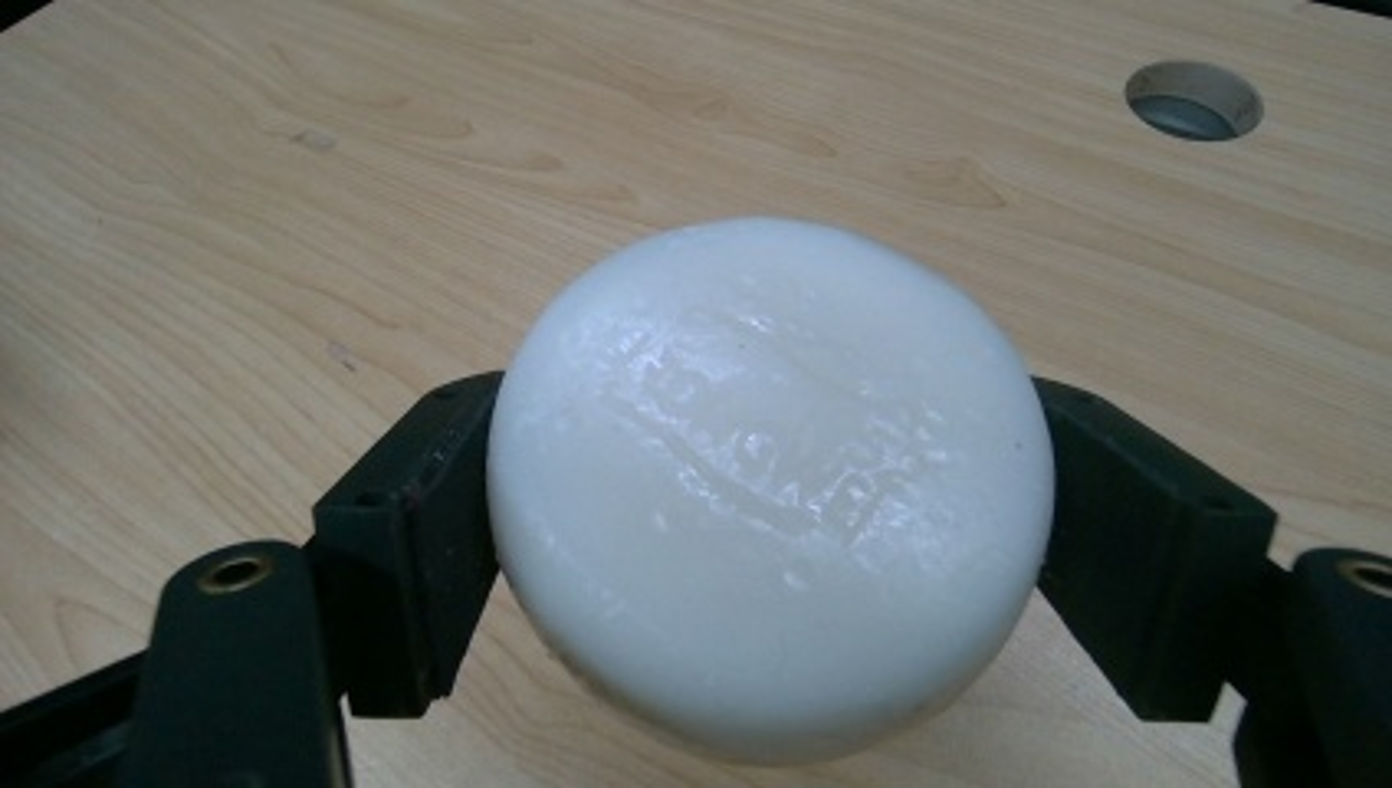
(1) Looking at the picture, what's the actual width of the soap, in centimeters?
Solution: Around 6.1 cm
